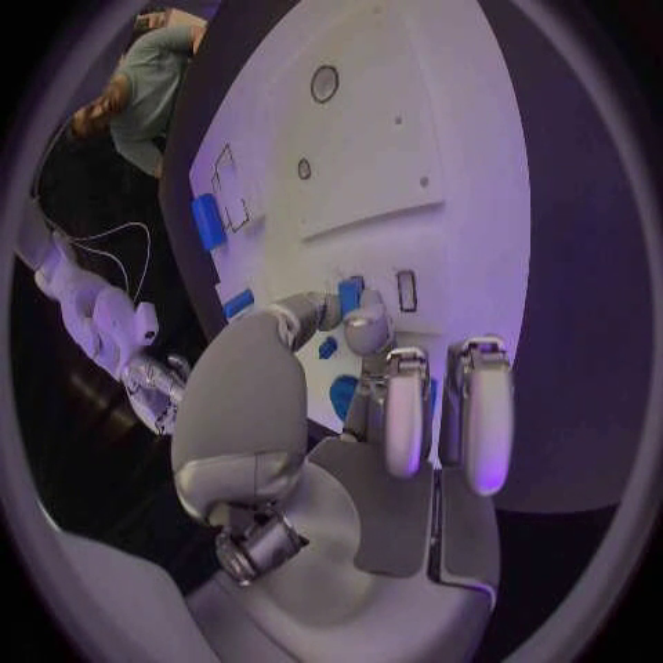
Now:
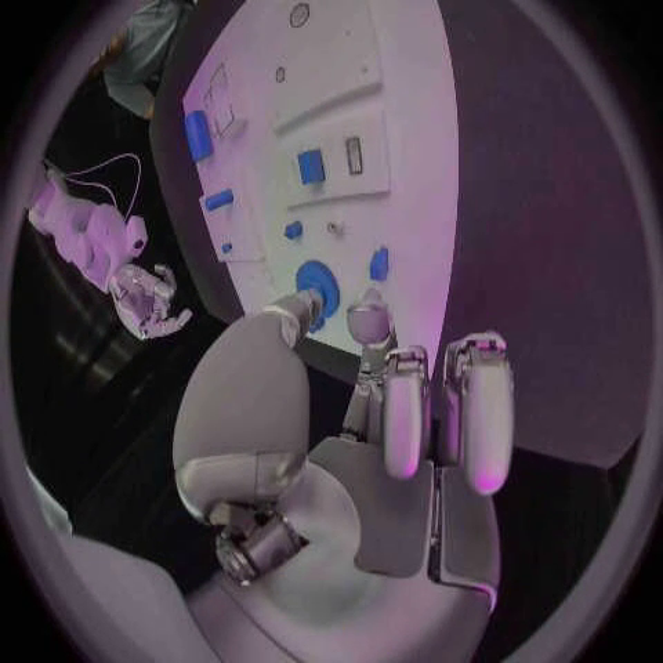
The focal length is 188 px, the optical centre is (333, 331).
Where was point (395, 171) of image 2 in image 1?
[453, 311]
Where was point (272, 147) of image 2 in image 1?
[299, 257]
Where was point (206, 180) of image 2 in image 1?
[222, 270]
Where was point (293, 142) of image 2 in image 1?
[326, 257]
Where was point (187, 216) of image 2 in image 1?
[202, 295]
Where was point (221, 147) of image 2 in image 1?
[235, 242]
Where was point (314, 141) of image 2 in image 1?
[354, 263]
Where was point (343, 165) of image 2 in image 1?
[392, 298]
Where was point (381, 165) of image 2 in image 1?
[439, 305]
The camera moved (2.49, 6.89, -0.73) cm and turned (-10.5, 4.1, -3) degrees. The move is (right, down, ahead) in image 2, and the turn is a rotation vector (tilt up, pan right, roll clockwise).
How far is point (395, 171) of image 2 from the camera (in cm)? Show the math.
Same point in image 1: (453, 311)
Lens distortion: too large to triangulate
Depth ≈ 11.6 cm
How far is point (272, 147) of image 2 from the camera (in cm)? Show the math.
Same point in image 1: (299, 257)
Lens distortion: too large to triangulate
Depth ≈ 14.9 cm
